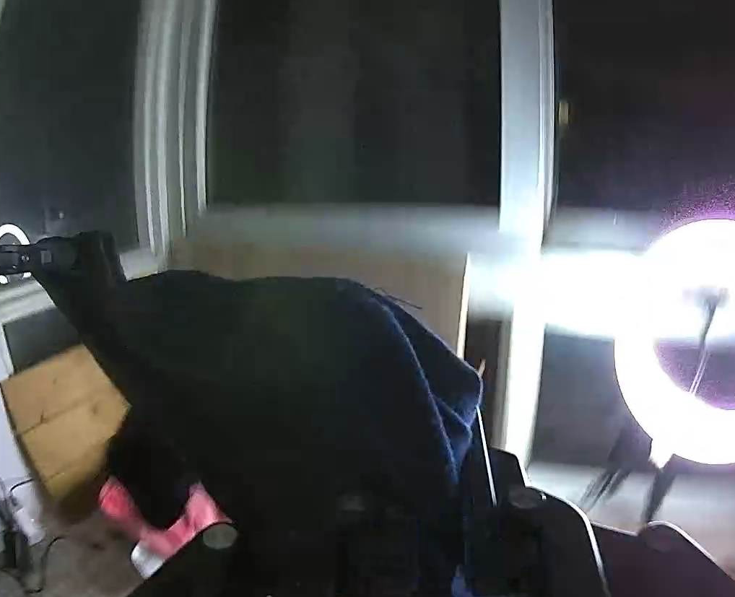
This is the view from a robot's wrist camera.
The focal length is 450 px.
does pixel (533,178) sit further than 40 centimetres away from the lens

Yes.

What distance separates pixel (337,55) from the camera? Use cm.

72.5

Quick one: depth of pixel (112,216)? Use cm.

86.0

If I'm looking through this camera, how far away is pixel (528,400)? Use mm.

665

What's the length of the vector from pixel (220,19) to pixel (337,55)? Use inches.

14.2

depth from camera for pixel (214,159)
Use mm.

897

